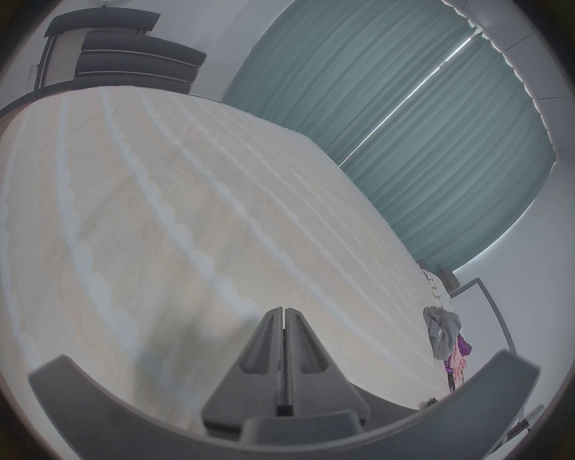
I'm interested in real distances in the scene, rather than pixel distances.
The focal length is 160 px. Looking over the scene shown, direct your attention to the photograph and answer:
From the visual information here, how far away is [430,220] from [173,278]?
6.202 ft

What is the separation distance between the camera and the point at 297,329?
72 millimetres

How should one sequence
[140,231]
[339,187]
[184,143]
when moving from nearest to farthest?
[140,231] < [184,143] < [339,187]

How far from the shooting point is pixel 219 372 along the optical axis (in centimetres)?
8.0

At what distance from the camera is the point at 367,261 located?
13.81 inches

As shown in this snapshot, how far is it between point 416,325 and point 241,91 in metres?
2.447

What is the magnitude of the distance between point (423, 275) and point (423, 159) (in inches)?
39.13

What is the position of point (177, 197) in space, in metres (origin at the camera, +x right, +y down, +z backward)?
(-0.110, -0.033, -0.139)

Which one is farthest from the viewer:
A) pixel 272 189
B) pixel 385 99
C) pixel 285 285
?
pixel 385 99

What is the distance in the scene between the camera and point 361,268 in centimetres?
30.7

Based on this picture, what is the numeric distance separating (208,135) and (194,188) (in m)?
0.155

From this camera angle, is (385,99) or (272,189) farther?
(385,99)

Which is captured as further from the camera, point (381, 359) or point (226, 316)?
point (381, 359)

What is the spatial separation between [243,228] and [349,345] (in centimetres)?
19.3

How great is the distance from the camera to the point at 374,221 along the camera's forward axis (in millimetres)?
704

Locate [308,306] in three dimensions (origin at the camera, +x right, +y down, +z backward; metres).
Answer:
(0.024, 0.085, -0.166)

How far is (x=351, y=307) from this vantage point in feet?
0.695

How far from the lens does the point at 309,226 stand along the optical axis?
27.0 cm

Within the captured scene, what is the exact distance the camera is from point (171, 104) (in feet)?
0.741

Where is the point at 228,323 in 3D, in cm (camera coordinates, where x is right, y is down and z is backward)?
(-4.5, 7.1, -10.6)

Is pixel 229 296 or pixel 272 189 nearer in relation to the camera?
pixel 229 296

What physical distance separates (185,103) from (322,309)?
1.582 feet

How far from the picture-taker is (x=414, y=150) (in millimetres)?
1089
